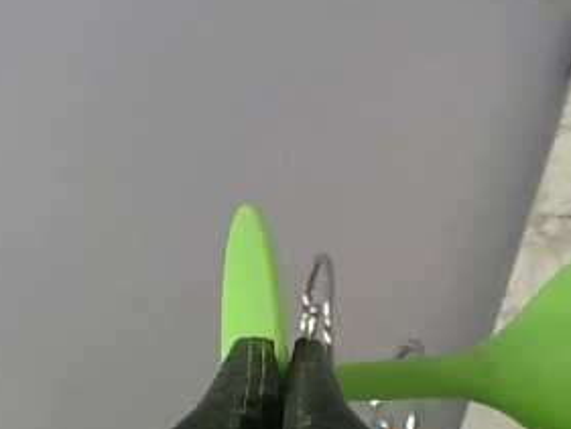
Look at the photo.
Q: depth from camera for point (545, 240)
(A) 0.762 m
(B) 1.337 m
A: A
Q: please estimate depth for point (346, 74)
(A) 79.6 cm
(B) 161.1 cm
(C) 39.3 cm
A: A
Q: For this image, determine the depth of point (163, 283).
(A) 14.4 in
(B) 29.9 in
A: B
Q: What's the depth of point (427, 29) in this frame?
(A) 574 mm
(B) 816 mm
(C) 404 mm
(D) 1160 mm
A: B
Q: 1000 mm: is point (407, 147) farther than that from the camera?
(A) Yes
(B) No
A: B
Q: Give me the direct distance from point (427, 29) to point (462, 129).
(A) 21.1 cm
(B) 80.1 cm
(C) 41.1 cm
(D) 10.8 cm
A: D
